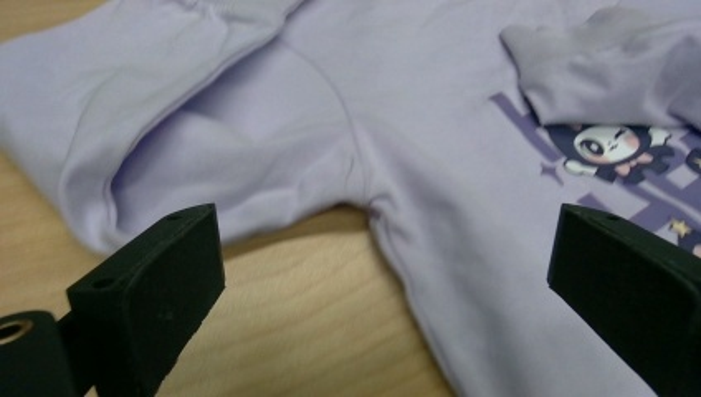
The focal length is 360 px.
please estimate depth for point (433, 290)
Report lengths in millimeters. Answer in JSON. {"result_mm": 128}
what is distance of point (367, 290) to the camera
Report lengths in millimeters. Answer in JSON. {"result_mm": 127}
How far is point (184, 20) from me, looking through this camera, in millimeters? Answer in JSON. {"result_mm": 205}
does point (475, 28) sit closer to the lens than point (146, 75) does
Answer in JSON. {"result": false}
